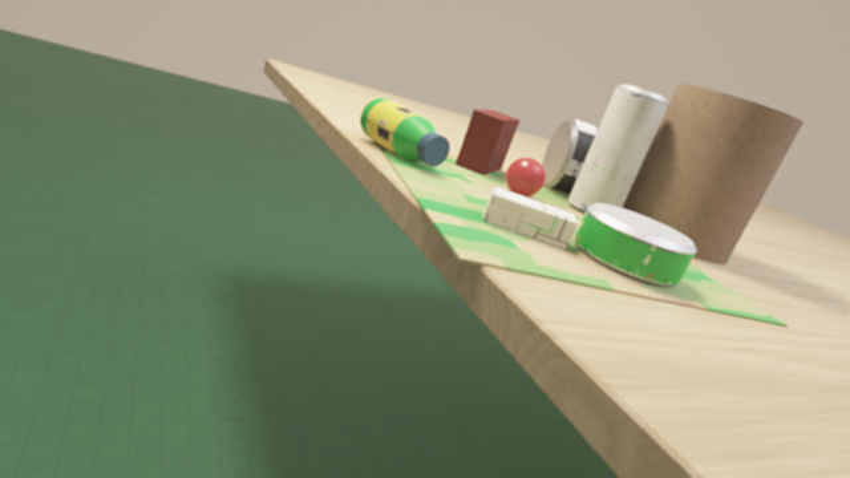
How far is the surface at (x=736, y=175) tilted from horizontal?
90°

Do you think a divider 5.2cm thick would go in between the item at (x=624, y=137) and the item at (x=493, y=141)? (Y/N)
Y

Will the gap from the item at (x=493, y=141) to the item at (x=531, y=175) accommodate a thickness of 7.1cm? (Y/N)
N

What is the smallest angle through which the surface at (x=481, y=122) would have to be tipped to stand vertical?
0°

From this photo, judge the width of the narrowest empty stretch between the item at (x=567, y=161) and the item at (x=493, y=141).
4.7cm

